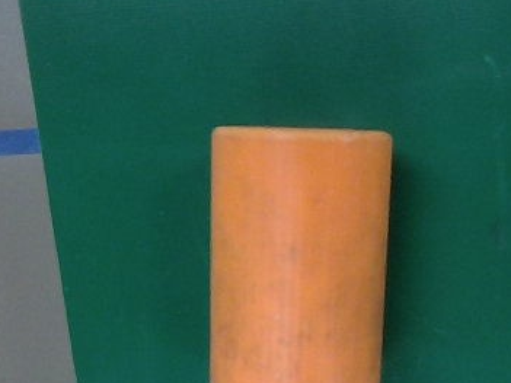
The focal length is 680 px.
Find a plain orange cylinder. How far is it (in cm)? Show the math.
Location: (299, 233)
Edge pixels: (211, 293), (383, 298)
Apparent span = sqrt((383 - 211)**2 + (298 - 293)**2) = 172 px
Real span ~ 4.3 cm
Depth = focal length * real span / apparent span = 680 * 4.3 / 172 = 17.0 cm
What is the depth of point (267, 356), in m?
0.16
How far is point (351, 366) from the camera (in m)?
0.17
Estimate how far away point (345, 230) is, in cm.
15.9
